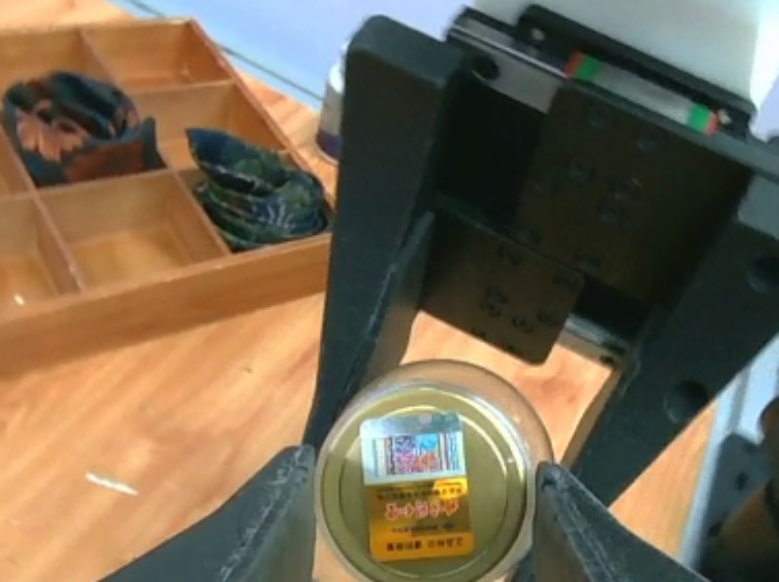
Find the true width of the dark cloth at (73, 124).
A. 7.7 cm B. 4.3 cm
A
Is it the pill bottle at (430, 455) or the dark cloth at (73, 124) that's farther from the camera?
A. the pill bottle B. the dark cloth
B
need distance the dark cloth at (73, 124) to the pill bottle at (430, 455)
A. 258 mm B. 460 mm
B
